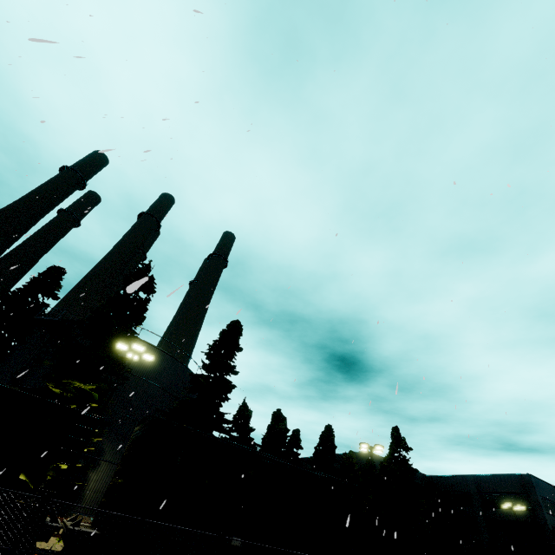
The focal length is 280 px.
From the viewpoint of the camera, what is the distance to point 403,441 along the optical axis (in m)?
32.6

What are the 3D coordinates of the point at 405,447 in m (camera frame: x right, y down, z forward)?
(14.97, 19.84, 32.47)

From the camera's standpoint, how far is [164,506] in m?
9.72

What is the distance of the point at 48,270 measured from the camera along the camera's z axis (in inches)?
1094

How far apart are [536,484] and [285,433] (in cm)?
3751

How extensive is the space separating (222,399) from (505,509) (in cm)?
4837

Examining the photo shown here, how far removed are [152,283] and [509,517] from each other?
192ft

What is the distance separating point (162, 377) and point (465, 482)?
175ft

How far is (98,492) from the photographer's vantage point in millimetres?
19797

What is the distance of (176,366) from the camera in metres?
27.8

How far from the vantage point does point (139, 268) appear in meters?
24.9

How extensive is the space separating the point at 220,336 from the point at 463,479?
51040 millimetres

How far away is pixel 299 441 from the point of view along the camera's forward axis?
2030 inches

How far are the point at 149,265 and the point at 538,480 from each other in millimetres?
62446

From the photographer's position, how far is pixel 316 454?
38.0 metres

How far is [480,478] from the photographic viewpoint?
148 ft

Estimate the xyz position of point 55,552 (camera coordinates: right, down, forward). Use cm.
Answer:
(-966, 1200, 1209)

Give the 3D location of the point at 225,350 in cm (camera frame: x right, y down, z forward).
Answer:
(-502, 702, 2658)
